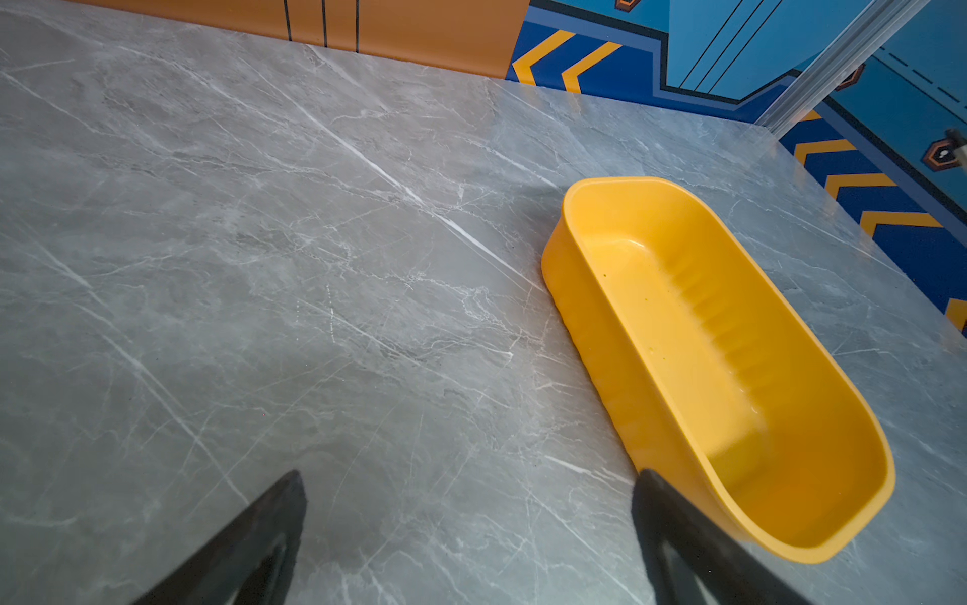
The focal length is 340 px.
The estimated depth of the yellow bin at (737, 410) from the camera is 0.28 meters.
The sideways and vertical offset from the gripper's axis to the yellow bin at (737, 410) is 0.22 meters to the right and 0.12 meters down.
